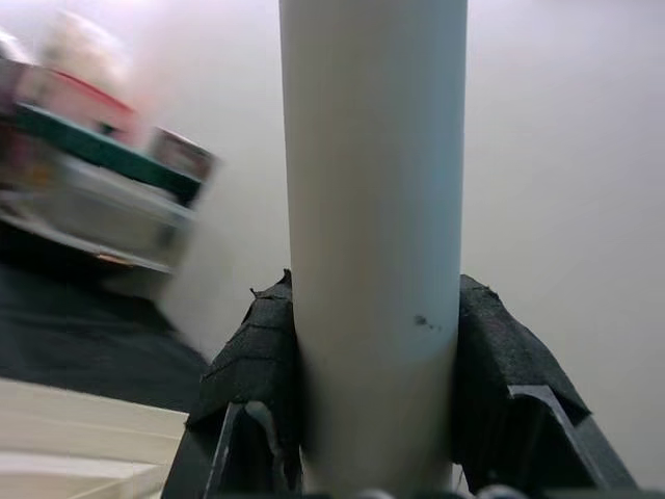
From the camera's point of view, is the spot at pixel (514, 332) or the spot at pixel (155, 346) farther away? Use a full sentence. Of the spot at pixel (155, 346) and the spot at pixel (514, 332), the one with the larger depth is the spot at pixel (155, 346).
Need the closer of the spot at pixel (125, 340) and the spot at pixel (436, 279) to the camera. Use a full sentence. For the spot at pixel (125, 340) versus the spot at pixel (436, 279), closer to the camera is the spot at pixel (436, 279).
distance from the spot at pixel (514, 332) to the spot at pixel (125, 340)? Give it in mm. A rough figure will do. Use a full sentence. The spot at pixel (125, 340) lies at a distance from the spot at pixel (514, 332) of about 810 millimeters.
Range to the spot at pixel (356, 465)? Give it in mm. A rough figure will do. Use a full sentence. The camera is separated from the spot at pixel (356, 465) by 70 millimeters.
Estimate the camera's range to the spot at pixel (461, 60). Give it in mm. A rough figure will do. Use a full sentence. The spot at pixel (461, 60) is at a depth of 64 millimeters.
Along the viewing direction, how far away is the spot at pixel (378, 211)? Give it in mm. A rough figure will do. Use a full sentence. In camera coordinates, the spot at pixel (378, 211) has a depth of 61 millimeters.
